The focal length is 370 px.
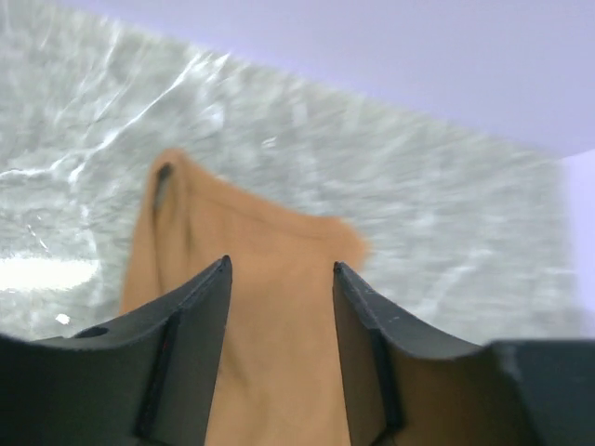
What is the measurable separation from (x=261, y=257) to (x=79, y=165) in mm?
184

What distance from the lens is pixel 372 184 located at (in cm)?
45.9

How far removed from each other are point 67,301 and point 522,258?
2.062 feet

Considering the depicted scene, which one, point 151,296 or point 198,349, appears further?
point 151,296

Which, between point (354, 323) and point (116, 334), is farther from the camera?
point (354, 323)

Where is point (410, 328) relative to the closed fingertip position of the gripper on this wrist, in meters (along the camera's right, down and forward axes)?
(0.032, 0.005, -0.068)

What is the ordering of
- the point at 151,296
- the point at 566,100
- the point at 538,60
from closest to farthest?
the point at 151,296
the point at 538,60
the point at 566,100

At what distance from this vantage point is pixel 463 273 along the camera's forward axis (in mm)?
516

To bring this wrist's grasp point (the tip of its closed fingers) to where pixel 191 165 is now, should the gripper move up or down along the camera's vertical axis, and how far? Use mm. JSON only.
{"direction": "up", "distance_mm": 75}

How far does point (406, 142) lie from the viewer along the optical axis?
500 millimetres

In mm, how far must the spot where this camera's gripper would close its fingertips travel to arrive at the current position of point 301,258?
246

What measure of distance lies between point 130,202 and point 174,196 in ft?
0.125

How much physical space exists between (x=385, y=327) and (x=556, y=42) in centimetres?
44.8

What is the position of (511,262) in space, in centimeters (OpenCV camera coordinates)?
(34.3, 5.9, 57.4)

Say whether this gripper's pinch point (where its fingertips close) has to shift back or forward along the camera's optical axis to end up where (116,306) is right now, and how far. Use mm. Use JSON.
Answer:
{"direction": "forward", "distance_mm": 157}

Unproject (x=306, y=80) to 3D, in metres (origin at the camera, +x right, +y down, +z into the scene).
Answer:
(0.012, -0.174, 0.435)

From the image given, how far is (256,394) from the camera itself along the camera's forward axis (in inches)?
13.74

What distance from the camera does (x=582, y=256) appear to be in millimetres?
666

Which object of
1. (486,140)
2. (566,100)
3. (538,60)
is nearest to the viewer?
(538,60)

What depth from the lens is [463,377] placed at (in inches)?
1.60

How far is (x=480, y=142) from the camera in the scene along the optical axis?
58.0 cm

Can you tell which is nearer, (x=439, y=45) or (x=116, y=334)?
(x=116, y=334)

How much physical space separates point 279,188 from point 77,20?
240 millimetres

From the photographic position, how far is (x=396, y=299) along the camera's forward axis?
1.481 ft

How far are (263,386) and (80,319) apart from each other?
176 millimetres

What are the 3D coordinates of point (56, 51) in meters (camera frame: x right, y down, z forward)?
(-0.208, -0.151, 0.312)

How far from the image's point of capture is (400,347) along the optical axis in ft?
0.210
